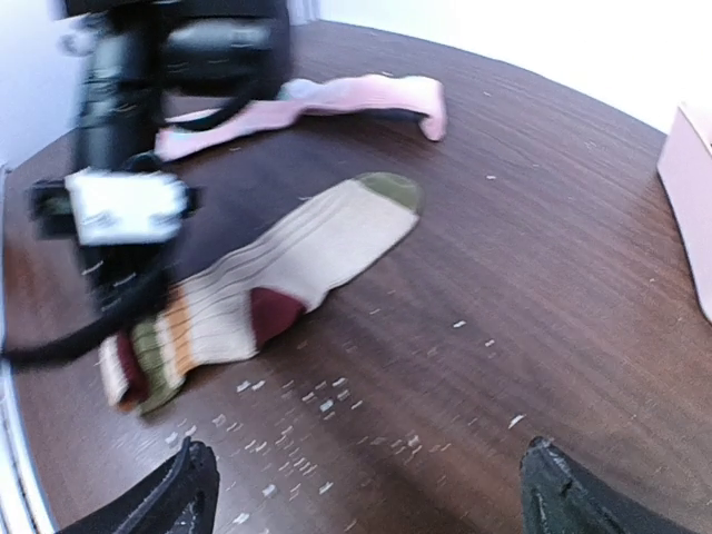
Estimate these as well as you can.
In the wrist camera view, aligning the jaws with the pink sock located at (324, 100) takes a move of 1.7 in left and 3.8 in up.
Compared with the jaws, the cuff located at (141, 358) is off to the left.
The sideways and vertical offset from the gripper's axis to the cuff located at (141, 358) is 5.5 in left and 1.9 in down.
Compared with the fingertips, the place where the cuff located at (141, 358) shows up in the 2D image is higher.
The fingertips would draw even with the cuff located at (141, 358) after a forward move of 3.9 in.
